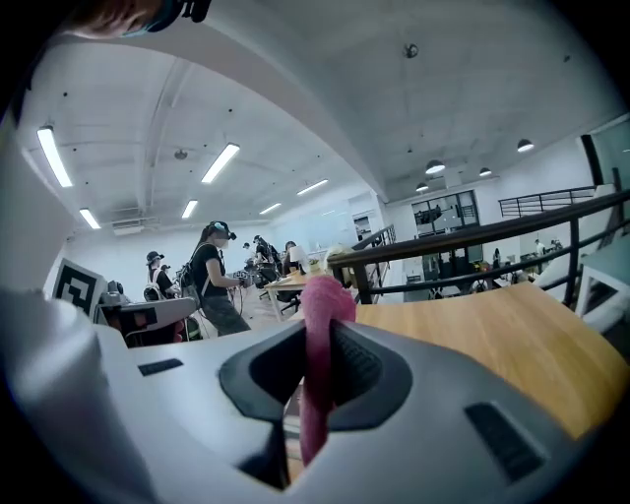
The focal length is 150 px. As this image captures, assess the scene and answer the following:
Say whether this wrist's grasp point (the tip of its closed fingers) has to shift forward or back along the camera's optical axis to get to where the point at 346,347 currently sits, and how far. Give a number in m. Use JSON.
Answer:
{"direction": "back", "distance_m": 0.030}

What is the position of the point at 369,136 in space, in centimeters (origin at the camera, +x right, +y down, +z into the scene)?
(117.1, -261.8, 290.4)

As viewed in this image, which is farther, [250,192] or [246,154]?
[250,192]

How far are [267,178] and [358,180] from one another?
122.74 inches

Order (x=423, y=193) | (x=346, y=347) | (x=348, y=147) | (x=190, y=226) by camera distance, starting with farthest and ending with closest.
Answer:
(x=423, y=193) → (x=190, y=226) → (x=348, y=147) → (x=346, y=347)

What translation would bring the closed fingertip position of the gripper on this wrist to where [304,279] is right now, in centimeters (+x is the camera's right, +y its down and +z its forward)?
(-15.9, 29.4, 149.8)

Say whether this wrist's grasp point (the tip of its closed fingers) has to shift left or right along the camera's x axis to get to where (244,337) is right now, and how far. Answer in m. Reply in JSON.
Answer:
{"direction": "left", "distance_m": 0.035}

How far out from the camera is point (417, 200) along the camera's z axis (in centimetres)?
512.5

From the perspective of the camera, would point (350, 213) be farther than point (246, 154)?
Yes

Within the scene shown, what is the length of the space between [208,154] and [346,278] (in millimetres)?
3816

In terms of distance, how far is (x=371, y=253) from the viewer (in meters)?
0.755

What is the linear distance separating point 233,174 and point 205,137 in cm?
158.9

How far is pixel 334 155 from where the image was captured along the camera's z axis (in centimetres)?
399.0

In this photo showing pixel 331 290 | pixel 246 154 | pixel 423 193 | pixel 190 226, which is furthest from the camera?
pixel 423 193

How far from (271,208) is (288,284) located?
200.25 inches

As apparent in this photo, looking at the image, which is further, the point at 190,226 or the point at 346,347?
the point at 190,226

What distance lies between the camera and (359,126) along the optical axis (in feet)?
8.385

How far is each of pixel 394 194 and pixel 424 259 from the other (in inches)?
119.76

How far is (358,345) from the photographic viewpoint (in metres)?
0.069

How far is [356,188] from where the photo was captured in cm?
494.1

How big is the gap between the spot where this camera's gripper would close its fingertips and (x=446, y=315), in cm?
60.5

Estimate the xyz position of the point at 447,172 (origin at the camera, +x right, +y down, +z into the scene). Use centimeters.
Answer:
(465.4, -273.4, 405.4)

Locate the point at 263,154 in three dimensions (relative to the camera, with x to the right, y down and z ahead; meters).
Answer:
(-1.407, -2.337, 3.208)

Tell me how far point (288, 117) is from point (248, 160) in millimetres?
1590

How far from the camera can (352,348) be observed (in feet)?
0.238

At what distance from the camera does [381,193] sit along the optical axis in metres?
4.485

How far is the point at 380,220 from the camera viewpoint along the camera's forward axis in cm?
466.0
